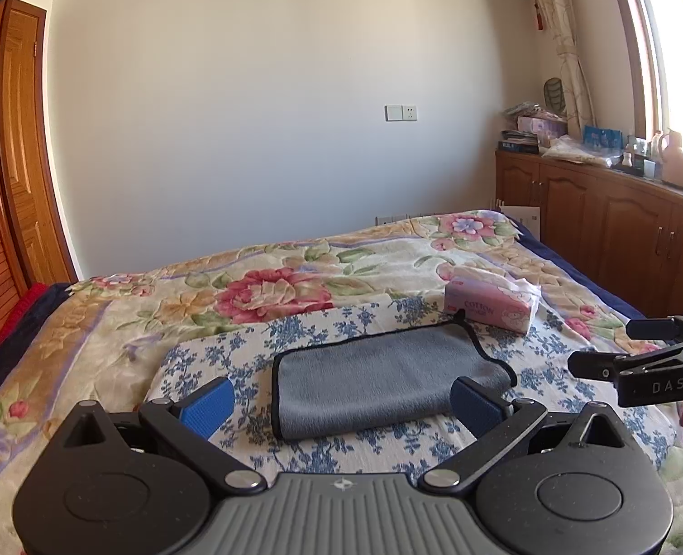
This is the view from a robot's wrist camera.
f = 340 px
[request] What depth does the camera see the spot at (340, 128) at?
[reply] ~62.7 inches
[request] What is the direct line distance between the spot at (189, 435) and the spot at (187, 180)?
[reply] ~68.3 inches
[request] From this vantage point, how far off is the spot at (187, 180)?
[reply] ~60.8 inches
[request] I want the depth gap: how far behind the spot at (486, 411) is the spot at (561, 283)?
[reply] ~22.3 inches
